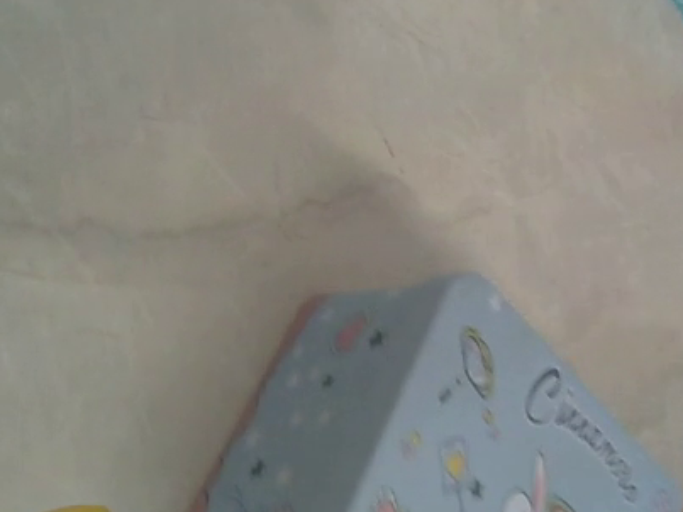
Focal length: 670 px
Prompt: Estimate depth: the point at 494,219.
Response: 33.1 cm

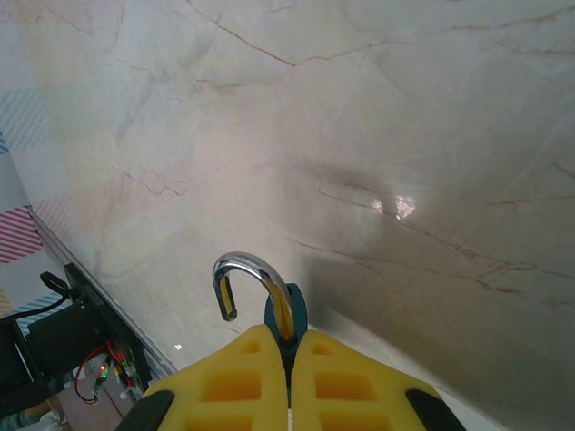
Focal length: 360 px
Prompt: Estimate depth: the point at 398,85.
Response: 6.9 cm

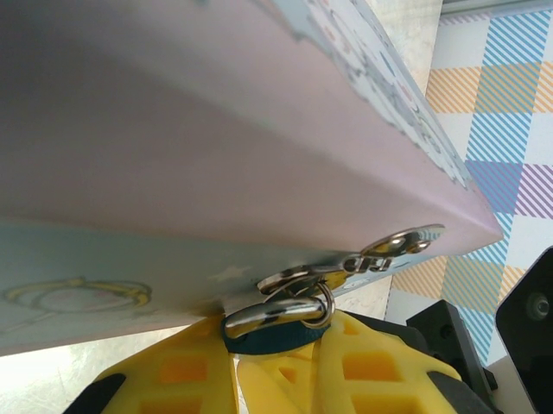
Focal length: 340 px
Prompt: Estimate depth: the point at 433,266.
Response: 63.1 cm

